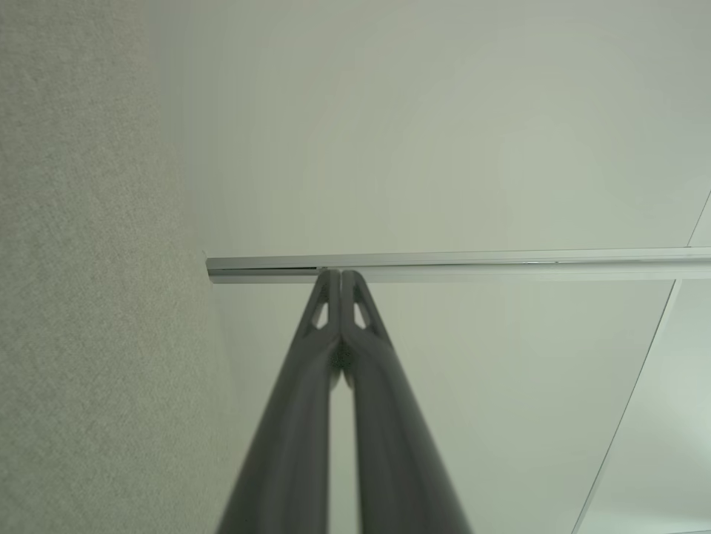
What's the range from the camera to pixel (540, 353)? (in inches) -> 35.4
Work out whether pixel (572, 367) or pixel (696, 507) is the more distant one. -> pixel (696, 507)
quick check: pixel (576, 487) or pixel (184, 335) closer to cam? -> pixel (184, 335)
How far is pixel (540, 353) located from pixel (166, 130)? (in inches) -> 36.1
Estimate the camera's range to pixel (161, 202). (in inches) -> 12.4
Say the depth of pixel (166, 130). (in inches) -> 13.3
